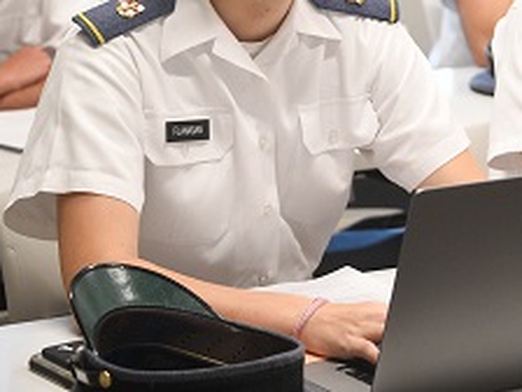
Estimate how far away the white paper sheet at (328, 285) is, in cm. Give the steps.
Endpoints: (260, 289), (390, 296)
True size ≈ 17.5 cm
Size in pixels = sqrt((390 - 260)^2 + (296 - 289)^2) = 130 px
Focal length ≈ 1760 px
Distance = focal length * true size / size in pixels = 1760 * 17.5 / 130 = 236.9 cm
